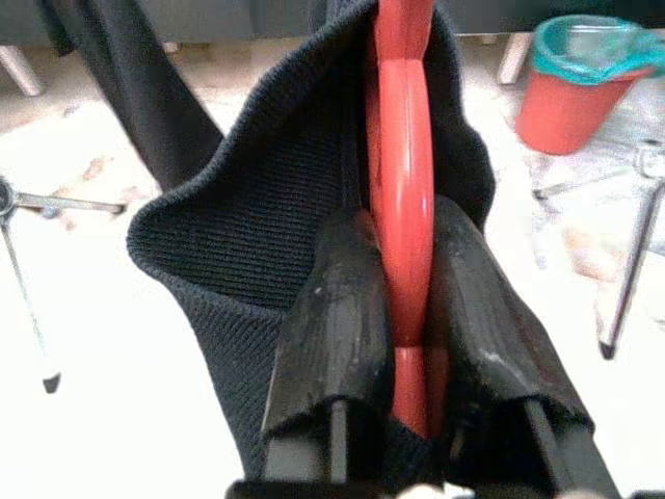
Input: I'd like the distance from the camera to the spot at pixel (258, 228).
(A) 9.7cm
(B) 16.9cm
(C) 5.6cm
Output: A
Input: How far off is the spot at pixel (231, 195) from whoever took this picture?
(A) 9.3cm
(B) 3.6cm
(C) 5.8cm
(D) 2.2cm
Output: A
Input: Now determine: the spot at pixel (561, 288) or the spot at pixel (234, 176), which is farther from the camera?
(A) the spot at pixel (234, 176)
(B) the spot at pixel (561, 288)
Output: B
